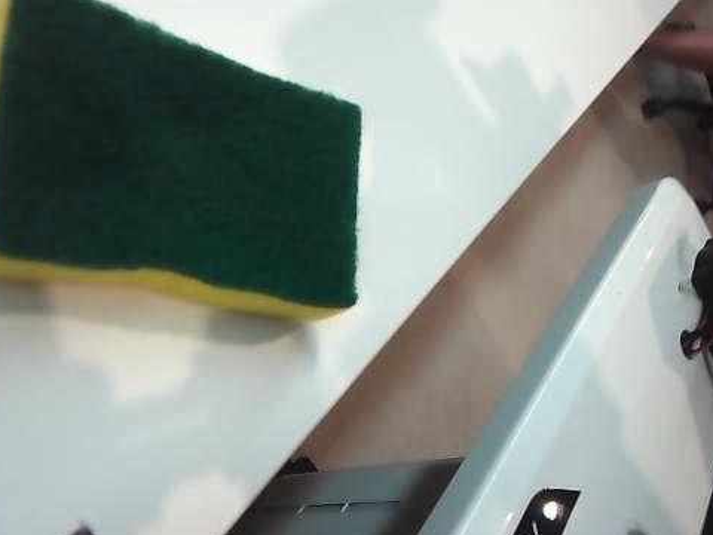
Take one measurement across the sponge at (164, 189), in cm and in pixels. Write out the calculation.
True size ≈ 6.7 cm
Edge pixels: (151, 287), (185, 41)
Size in the image = √((185 − 151)² + (287 − 41)²) = 248 px
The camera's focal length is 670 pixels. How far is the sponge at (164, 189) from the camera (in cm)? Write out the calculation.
Distance = focal length × true size ÷ size in the image = 670 × 6.7 ÷ 248 = 18.1 cm
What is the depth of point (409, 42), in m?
0.29
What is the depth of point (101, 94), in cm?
16.5
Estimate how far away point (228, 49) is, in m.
0.23
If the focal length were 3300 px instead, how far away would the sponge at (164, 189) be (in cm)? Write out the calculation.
Distance = focal length × true size ÷ size in the image = 3300 × 6.7 ÷ 248 = 89.2 cm
